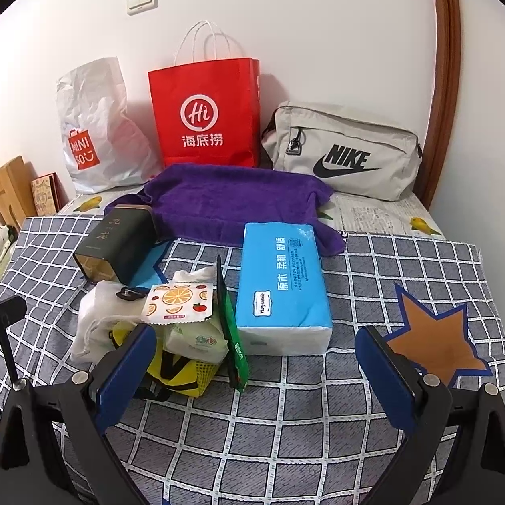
The blue tissue pack at pixel column 283, row 314 width, in inches? Just the number.
=> 3.3
nearer the camera? the purple towel at pixel column 207, row 204 or the blue tissue pack at pixel column 283, row 314
=> blue tissue pack
What's the camera depth reading for the green packet at pixel column 236, row 359, in inches? Just the number.
=> 7.8
